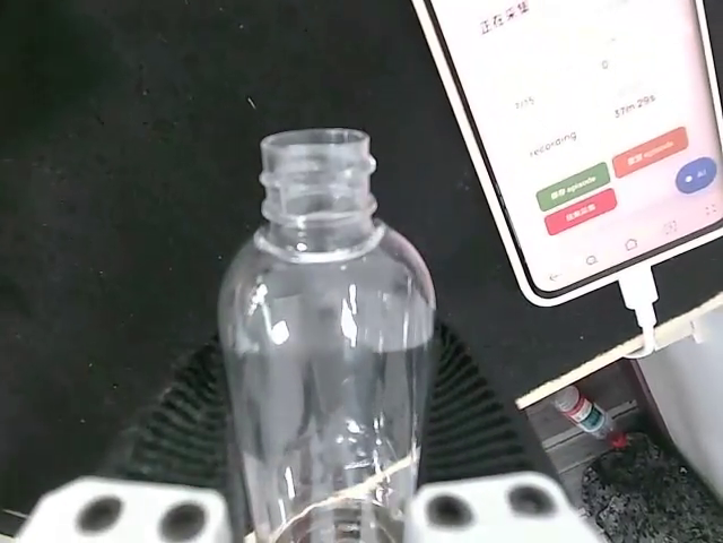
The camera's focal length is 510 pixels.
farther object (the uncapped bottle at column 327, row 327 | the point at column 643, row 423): the point at column 643, row 423
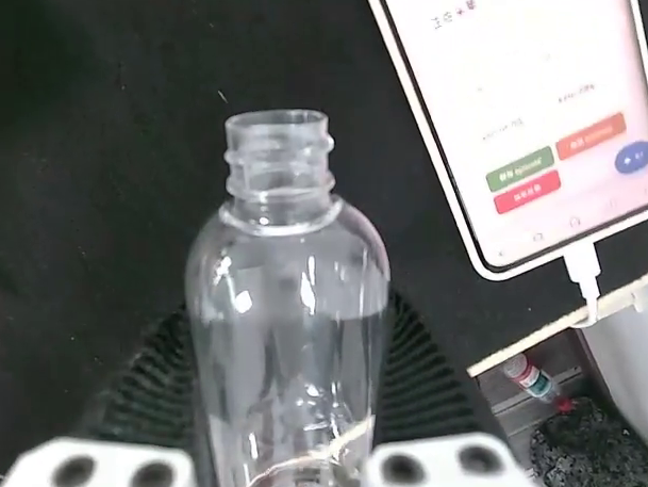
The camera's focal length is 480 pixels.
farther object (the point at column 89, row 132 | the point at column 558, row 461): the point at column 558, row 461
